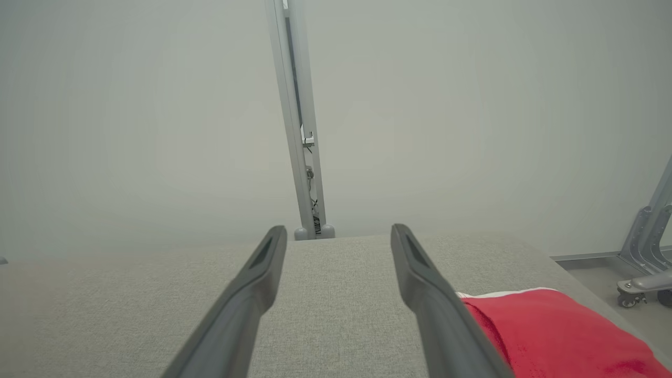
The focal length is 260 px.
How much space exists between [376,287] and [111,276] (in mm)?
399

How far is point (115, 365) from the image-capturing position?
241 millimetres

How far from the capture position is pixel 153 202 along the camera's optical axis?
2.299ft

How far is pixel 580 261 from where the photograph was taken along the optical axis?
814 millimetres

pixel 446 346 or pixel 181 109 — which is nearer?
pixel 446 346

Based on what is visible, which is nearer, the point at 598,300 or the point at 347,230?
the point at 598,300

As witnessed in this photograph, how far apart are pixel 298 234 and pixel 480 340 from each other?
715 mm

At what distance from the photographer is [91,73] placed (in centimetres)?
56.3

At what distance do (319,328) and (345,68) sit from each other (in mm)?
539

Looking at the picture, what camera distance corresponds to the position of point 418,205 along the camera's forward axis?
0.722 meters

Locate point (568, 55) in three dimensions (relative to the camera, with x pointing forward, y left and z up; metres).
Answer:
(0.556, -0.524, 0.348)

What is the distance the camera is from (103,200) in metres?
0.693

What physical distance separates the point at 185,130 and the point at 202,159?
0.254 ft

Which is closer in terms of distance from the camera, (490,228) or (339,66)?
(339,66)

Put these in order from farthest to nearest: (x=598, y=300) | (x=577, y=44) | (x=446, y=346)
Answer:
1. (x=577, y=44)
2. (x=598, y=300)
3. (x=446, y=346)

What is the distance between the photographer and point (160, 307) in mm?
312

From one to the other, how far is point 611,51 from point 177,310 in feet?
3.201

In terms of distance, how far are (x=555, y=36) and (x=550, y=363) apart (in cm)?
69.4

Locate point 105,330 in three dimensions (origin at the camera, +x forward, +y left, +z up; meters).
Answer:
(0.283, 0.259, -0.136)

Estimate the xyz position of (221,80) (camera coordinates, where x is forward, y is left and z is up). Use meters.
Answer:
(0.582, 0.259, 0.295)

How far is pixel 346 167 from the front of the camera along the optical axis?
0.679 metres

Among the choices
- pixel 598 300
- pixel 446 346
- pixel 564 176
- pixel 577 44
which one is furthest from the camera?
pixel 564 176

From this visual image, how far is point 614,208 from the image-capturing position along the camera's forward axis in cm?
72.1
